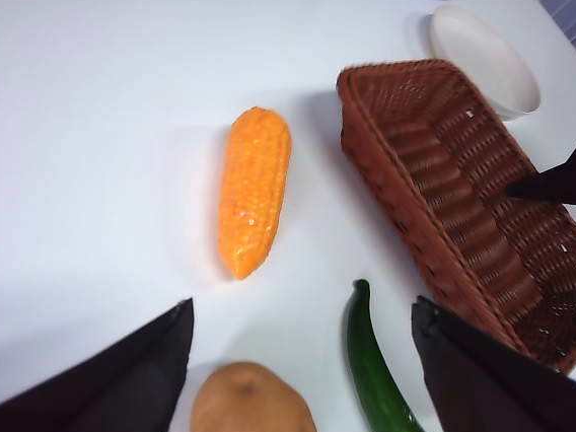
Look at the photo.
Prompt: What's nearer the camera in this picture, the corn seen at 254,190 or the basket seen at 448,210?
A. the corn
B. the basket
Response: A

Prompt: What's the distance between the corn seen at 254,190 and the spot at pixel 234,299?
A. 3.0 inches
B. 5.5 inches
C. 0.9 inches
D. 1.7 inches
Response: A

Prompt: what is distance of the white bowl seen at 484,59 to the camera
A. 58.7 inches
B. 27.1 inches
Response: B

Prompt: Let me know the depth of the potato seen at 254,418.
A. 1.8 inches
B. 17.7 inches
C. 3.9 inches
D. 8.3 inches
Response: D

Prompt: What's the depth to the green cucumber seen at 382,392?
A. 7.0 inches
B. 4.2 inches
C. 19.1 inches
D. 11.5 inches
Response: D

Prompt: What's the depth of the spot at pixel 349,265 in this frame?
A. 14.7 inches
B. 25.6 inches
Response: A

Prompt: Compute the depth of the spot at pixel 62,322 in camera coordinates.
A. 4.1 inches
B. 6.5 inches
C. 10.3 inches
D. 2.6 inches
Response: C

